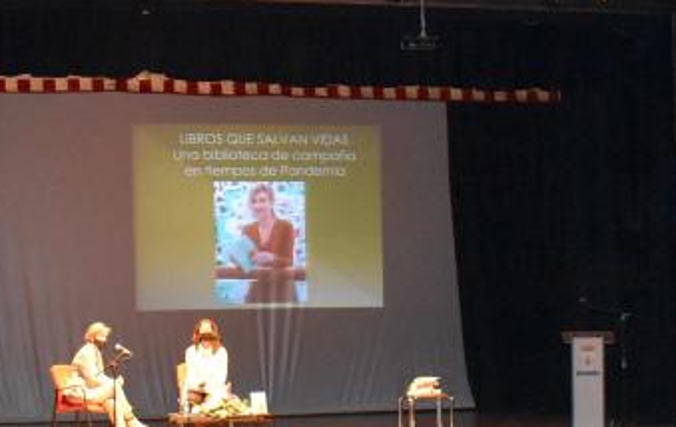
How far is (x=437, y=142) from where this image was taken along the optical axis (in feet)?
53.4

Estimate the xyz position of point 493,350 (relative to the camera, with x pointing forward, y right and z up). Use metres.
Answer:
(16.48, 1.49, -1.31)

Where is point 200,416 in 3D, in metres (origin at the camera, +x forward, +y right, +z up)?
(12.73, -1.02, -1.50)

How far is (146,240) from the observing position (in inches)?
606

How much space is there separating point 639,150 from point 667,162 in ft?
1.70

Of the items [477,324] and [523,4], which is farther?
[477,324]

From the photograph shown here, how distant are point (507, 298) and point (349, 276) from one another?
5.49 ft

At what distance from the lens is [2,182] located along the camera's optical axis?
15.1 metres

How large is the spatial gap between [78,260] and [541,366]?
4.51 m

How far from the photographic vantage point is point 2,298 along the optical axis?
1518 cm

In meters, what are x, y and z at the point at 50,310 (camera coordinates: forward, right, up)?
(15.31, -2.56, -0.86)

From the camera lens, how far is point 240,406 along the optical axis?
505 inches

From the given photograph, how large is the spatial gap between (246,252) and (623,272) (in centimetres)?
343

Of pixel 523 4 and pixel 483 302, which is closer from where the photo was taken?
pixel 523 4

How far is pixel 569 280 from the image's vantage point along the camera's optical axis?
16.2m

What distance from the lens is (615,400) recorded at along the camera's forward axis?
14.9 meters

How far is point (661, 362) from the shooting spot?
15079mm

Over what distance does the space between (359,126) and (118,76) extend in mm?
2417

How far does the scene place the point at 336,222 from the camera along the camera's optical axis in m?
15.7

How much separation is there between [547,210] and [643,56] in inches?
78.3
